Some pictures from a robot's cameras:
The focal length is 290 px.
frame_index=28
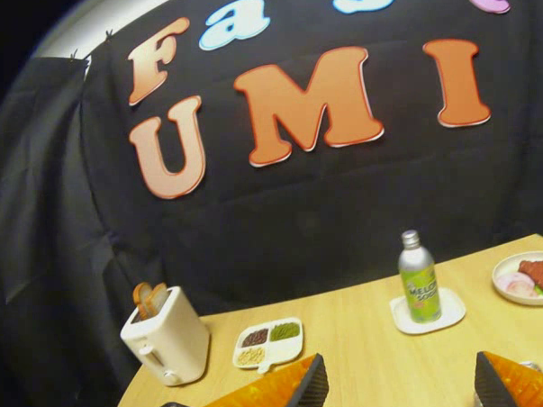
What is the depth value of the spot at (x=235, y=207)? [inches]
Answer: 33.4
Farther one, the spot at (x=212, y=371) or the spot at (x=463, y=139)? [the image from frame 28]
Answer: spot at (x=463, y=139)
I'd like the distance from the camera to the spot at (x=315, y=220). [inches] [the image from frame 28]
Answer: 30.8
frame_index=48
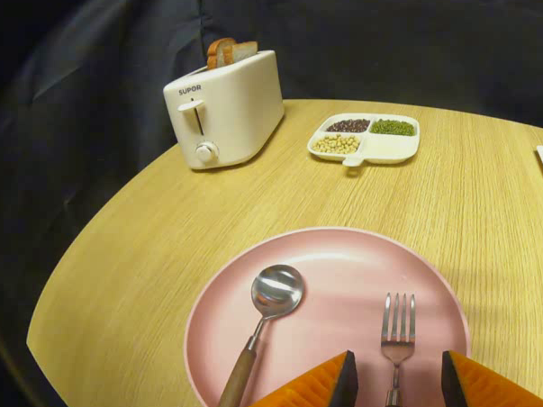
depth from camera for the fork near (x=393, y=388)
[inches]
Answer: 5.4
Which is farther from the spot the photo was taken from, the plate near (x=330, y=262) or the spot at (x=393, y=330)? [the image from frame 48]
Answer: plate near (x=330, y=262)
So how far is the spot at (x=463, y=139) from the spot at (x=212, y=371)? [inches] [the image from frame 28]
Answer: 33.7
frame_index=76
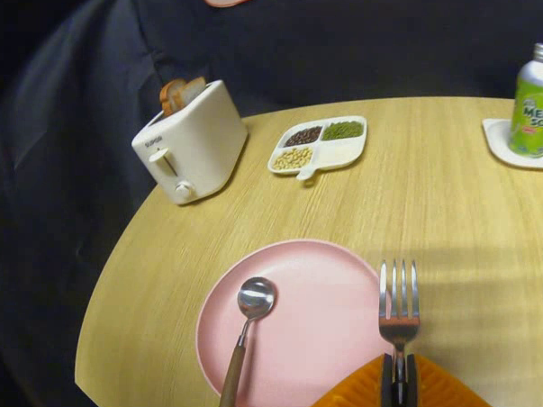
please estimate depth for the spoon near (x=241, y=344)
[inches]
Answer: 9.4
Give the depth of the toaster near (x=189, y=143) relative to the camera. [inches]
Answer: 17.3
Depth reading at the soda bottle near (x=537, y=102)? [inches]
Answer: 8.9
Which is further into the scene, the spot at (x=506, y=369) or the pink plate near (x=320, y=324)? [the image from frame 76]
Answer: pink plate near (x=320, y=324)
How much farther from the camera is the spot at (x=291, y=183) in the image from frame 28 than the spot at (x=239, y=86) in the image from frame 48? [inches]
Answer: 16.0
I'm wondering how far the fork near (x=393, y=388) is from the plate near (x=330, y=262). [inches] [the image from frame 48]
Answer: 5.1
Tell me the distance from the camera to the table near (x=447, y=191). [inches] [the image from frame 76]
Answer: 12.2
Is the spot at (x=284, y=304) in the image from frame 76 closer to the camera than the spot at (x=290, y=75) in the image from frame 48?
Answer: Yes
